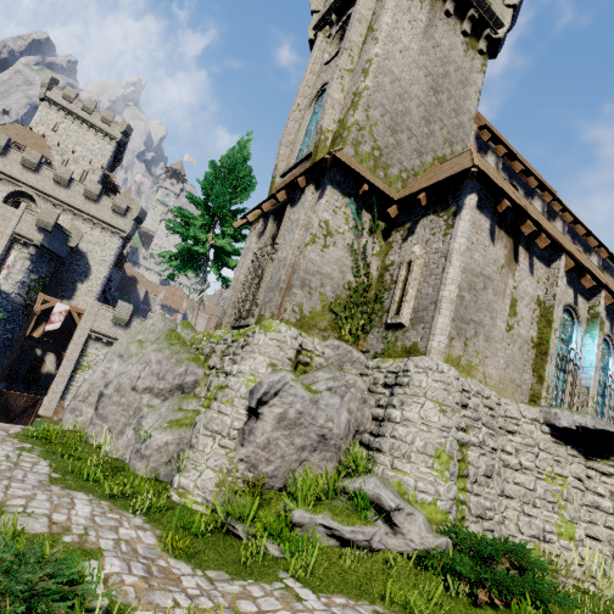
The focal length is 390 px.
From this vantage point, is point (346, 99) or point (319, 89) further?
point (319, 89)

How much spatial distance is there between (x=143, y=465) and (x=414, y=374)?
288 inches

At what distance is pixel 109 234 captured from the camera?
42.0 meters

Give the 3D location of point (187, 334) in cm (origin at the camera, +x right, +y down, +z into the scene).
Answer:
(-581, 135, 1833)

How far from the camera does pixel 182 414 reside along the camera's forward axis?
1096cm

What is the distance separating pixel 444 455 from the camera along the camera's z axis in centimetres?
873

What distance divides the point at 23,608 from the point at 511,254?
1425cm

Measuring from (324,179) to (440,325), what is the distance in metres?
6.23

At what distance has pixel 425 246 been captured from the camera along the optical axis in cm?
1266

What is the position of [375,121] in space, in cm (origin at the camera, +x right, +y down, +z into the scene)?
(244, -671, 1479)

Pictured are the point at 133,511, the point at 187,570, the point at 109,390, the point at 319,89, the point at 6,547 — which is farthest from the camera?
the point at 319,89

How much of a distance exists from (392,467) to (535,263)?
31.0 ft

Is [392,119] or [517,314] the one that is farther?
[392,119]

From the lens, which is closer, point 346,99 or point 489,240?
point 489,240

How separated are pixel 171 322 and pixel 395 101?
14.1 metres

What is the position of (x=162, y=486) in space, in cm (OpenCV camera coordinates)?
(-360, 447, 922)

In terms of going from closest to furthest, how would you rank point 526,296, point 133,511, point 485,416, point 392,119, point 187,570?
point 187,570 < point 133,511 < point 485,416 < point 526,296 < point 392,119

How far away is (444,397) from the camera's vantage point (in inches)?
372

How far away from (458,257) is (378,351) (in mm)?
3570

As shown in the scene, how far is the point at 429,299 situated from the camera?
38.0 feet

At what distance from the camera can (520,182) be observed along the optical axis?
19902 mm

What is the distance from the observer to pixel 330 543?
274 inches

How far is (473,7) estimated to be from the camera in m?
18.2
